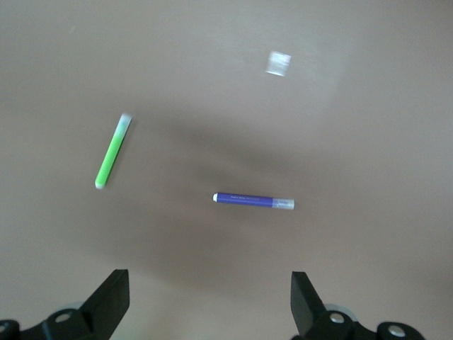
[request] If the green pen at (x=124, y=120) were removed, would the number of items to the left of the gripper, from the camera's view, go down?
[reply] Yes
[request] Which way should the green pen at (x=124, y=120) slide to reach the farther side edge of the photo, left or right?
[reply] Right
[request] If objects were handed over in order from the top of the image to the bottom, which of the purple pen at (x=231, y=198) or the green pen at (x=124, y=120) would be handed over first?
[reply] The green pen
